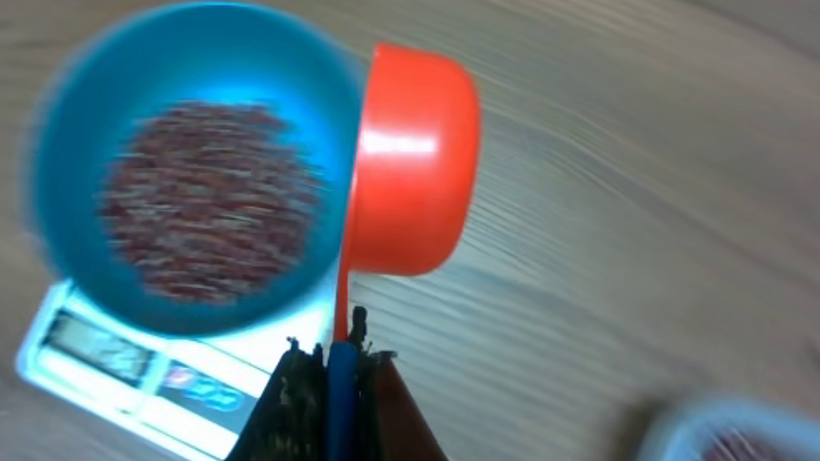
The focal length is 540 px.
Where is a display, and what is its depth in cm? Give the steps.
Pixel: (79, 337)
Edges: (53, 325), (143, 369)
Size in the image = √((143 − 53)² + (369 − 325)²) = 100 px
True size ≈ 5.9 cm
Distance from the camera = focal length × true size ÷ size in the image = 540 × 5.9 ÷ 100 = 31.9 cm
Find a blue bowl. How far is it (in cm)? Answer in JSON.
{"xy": [222, 52], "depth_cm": 30.6}
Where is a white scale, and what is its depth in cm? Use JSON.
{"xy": [175, 386], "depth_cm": 30.8}
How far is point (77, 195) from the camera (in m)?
0.281
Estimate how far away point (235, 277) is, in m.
0.292
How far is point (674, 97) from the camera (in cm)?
38.7
